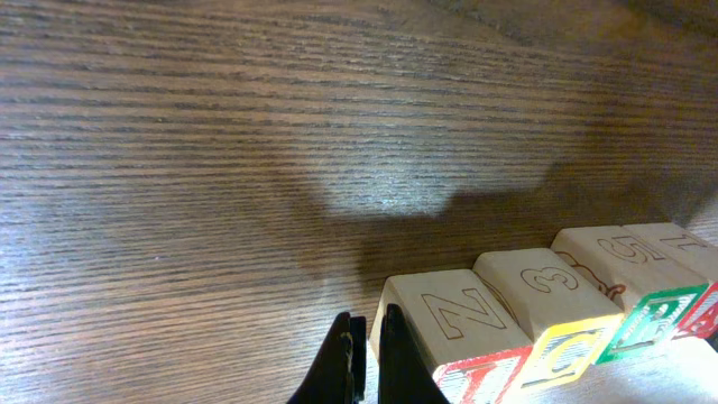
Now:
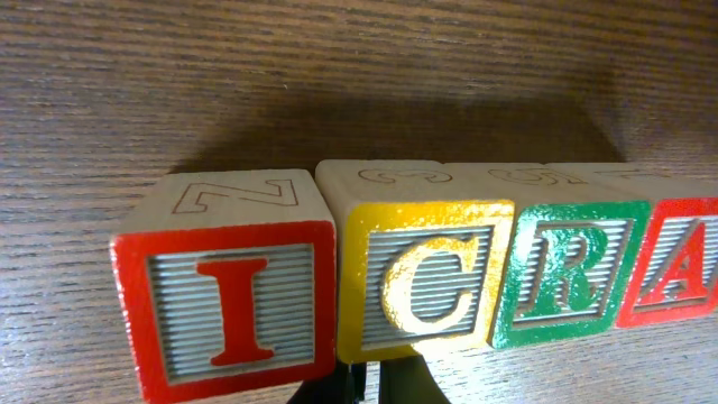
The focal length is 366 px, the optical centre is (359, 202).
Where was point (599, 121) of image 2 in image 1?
[664, 188]
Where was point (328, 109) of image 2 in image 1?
[496, 196]
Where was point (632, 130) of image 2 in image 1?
[683, 192]
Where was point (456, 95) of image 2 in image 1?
[579, 180]
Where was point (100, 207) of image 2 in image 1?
[332, 269]
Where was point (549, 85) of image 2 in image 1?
[640, 168]
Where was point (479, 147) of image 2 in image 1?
[582, 212]
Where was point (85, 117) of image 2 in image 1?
[340, 213]
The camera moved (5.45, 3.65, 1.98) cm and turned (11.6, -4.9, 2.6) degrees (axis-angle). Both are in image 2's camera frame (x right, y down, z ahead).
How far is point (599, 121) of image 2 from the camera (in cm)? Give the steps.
In image 1: (664, 188)
Lens distortion: small
With the camera's turn undone = (664, 188) rotated by (-11.6, 4.9, -2.6) degrees = (725, 249)
Parallax in y = 249 - 121 = 128 px
Pixels from centre = 249 - 202 = 47 px
Depth = (focal length * move down - pixels from centre * move ahead) / parallax = (366 * 3.65 - 47 * 1.98) / 128 = (1335.9 - 93.06) / 128 = 1242.84 / 128 = 9.7 cm
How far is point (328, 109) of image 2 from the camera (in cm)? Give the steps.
In image 1: (496, 196)
Lens distortion: small
With the camera's turn undone = (496, 196) rotated by (-11.6, 4.9, -2.6) degrees = (537, 265)
Parallax in x = 537 - 328 = 209 px
Pixels from centre = 537 - 359 = 178 px
Depth = (focal length * move right - pixels from centre * move ahead) / parallax = (366 * 5.45 - 178 * 1.98) / 209 = (1994.7 - 352.44) / 209 = 1642.26 / 209 = 7.9 cm
